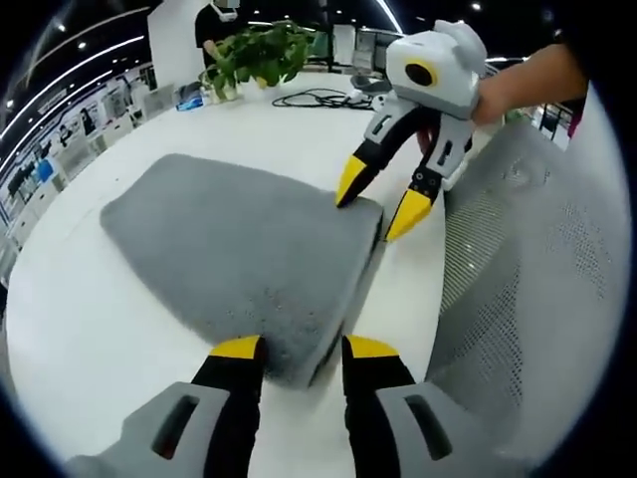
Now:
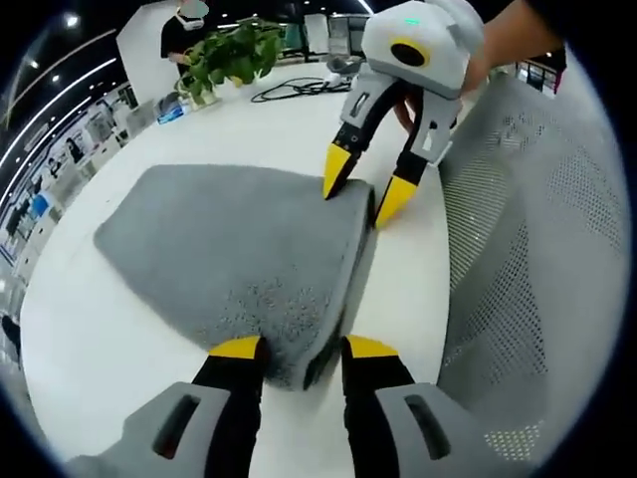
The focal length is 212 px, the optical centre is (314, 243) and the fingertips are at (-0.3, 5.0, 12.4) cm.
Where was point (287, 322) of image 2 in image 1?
[293, 325]
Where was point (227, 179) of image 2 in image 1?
[244, 180]
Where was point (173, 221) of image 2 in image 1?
[187, 213]
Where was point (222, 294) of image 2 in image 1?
[229, 291]
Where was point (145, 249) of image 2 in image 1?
[156, 236]
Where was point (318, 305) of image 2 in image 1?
[324, 312]
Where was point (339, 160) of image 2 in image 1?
[355, 169]
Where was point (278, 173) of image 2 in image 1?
[292, 182]
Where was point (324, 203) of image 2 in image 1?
[337, 218]
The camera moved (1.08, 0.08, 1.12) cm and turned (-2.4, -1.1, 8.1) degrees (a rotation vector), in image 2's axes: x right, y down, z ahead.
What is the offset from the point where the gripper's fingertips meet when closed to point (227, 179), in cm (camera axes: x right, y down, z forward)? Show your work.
Match in image 1: (244, 180)
Lens distortion: too large to triangulate
Depth ≈ 21.7 cm
Right of the camera ≈ -9.8 cm
Down from the camera ≈ -7.2 cm
Offset = (right, down, depth) - fingertips = (-9.8, -7.2, 21.7) - (-0.3, 5.0, 12.4) = (-9.5, -12.2, 9.3) cm
Would closing now pinch that exact spot? no
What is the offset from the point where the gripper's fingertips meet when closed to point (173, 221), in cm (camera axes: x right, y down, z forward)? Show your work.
Match in image 1: (187, 213)
Lens distortion: too large to triangulate
Depth ≈ 18.8 cm
Right of the camera ≈ -14.9 cm
Down from the camera ≈ -2.3 cm
Offset = (right, down, depth) - fingertips = (-14.9, -2.3, 18.8) - (-0.3, 5.0, 12.4) = (-14.6, -7.3, 6.4) cm
Would closing now pinch that exact spot? no
